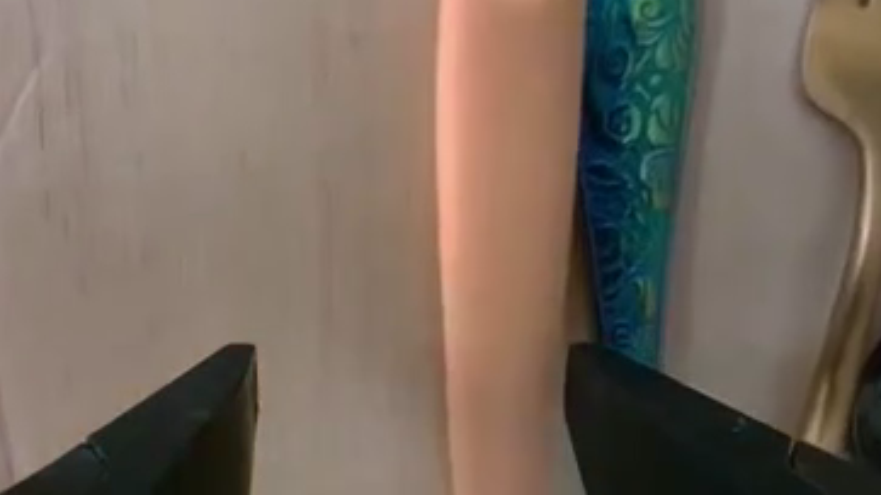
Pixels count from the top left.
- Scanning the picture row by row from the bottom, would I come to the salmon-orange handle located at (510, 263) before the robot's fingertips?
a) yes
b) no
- b)
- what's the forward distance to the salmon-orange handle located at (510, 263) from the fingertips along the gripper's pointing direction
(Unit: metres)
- 0.007 m
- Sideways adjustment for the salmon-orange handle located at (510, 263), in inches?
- 0.5 in to the right
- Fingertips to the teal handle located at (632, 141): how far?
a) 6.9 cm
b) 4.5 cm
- b)
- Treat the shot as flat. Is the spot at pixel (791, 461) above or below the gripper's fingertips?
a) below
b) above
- a)
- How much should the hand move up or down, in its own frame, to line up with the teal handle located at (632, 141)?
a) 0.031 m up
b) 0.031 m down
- a)
